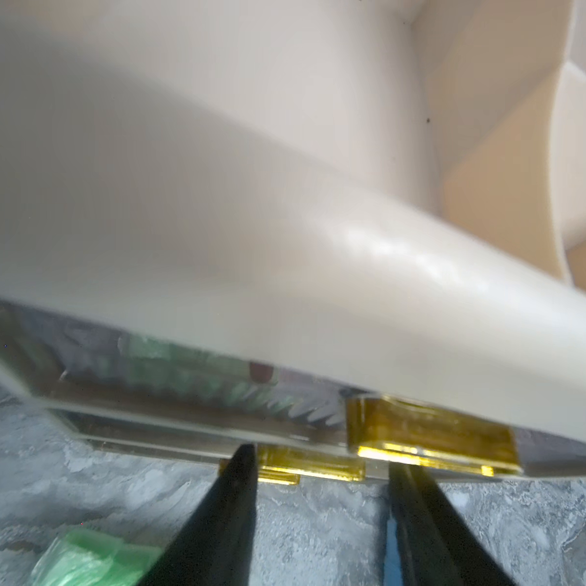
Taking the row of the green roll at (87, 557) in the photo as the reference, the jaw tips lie above it.
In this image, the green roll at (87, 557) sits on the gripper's left.
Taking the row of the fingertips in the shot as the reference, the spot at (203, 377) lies above it.
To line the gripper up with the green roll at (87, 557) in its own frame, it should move 118 mm left and 102 mm down.
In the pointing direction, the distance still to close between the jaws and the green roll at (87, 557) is 24 mm.
